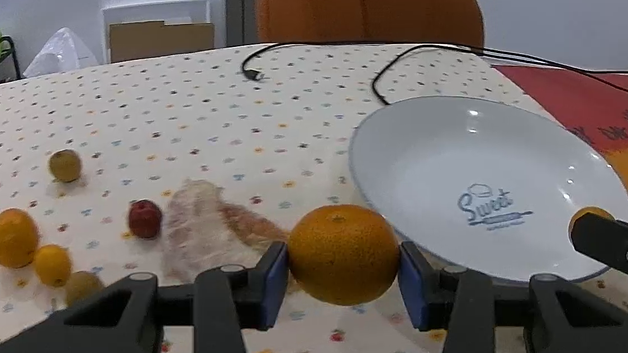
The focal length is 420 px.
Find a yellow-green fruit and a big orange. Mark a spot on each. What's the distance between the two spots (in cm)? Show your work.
Yellow-green fruit: pixel (81, 285), depth ≈ 17.9 cm
Big orange: pixel (342, 249), depth ≈ 13.4 cm
Gap in the image plane ≈ 14.4 cm
Depth gap = 17.9 − 13.4 = 4.5 cm
Total distance = √(gap in the image plane² + depth gap²) = √(14.4² + 4.5²) = 15.1 cm
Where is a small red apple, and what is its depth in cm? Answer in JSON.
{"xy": [143, 219], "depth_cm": 23.5}
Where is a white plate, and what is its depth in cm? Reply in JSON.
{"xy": [481, 181], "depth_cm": 31.1}
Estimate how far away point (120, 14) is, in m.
1.452
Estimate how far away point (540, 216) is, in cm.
28.1
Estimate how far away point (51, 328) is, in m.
0.060
